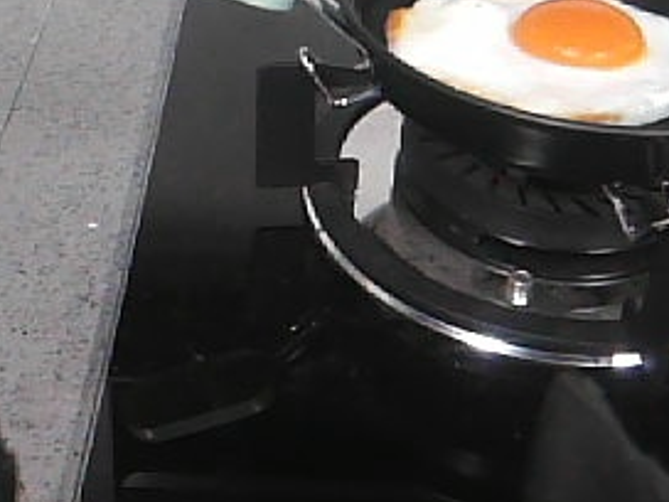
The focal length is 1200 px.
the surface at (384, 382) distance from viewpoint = 37.4 cm
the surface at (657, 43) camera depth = 40.0 cm
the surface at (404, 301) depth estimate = 39.0 cm
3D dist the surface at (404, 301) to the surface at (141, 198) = 11.2 cm
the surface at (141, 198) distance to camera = 44.0 cm
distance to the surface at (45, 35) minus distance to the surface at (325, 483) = 18.5 cm
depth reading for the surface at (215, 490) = 33.8 cm
